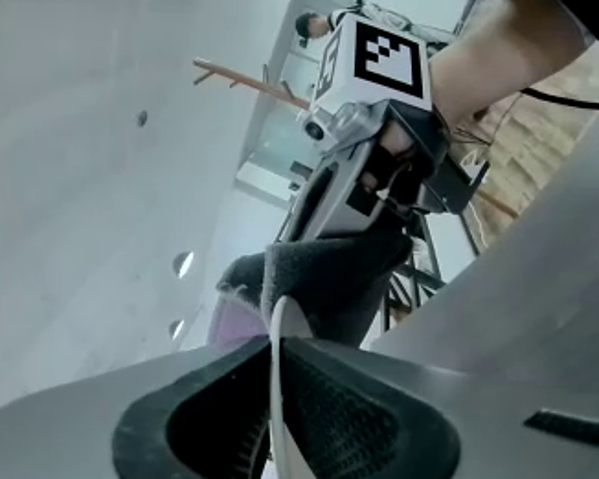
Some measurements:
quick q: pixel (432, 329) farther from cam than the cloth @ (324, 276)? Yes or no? yes
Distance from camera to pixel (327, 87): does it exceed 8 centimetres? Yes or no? yes
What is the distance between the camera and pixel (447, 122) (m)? approx. 0.186 metres
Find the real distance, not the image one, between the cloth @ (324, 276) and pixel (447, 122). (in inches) approx. 5.8 inches
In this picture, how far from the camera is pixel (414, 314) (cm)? approx. 72.9 centimetres
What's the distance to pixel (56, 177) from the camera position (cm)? approx. 243.8 centimetres
